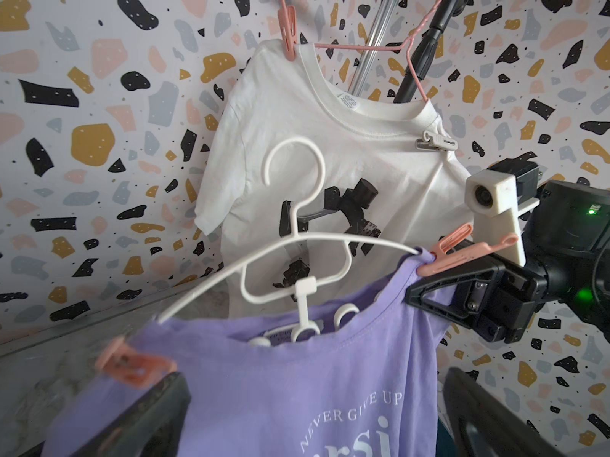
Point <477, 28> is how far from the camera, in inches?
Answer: ~24.5 in
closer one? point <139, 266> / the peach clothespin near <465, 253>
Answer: the peach clothespin near <465, 253>
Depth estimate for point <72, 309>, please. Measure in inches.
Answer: ~19.6 in
